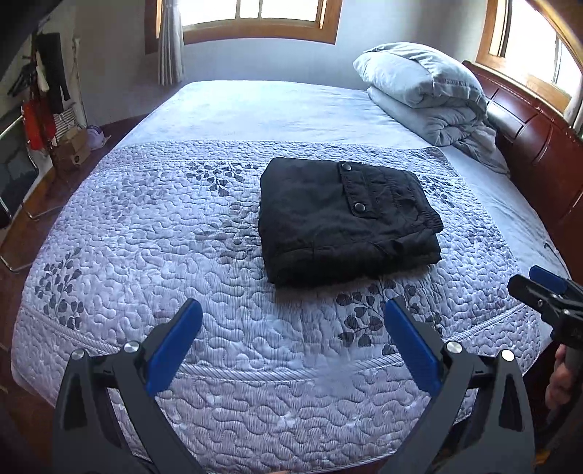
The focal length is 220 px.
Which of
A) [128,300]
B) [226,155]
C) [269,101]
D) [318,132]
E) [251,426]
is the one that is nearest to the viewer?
[251,426]

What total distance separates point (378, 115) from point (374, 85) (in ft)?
0.766

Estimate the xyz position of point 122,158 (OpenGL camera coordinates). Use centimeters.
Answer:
(-57.5, 27.9, -56.0)

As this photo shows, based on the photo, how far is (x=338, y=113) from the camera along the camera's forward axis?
96.5 centimetres

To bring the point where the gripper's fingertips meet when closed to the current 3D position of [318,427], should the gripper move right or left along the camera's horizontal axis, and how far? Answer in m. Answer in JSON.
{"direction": "right", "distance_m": 0.034}

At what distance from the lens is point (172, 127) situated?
29.04 inches

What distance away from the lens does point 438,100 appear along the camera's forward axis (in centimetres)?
73.5

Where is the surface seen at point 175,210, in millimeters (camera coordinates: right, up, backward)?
(-245, 62, -420)

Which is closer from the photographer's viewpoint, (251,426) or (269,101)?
(251,426)

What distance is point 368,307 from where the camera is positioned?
12.82 inches

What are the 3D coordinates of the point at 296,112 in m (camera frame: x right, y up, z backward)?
(0.022, 0.593, -0.918)

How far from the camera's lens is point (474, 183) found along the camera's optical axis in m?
0.659

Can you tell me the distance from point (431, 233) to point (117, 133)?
281.3 centimetres

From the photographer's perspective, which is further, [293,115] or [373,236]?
[293,115]

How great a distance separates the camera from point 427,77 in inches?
26.22

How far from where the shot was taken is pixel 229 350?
26.7 cm

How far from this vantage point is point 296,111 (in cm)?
92.4

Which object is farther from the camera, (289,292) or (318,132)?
(318,132)

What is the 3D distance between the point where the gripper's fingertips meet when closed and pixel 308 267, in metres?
0.165

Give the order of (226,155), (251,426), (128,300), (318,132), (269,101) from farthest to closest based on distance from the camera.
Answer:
(269,101), (318,132), (226,155), (128,300), (251,426)

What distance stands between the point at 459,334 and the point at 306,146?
67.0cm

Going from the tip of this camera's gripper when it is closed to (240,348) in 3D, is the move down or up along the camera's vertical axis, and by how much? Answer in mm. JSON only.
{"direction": "down", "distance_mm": 111}

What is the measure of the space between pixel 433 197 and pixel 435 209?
0.201 ft

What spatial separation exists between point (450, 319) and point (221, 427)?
405 mm

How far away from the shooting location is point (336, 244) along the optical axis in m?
0.299

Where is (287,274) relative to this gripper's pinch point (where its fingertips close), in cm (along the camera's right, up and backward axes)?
(-0.6, -1.0, -16.8)

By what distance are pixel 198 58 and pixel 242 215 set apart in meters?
1.931
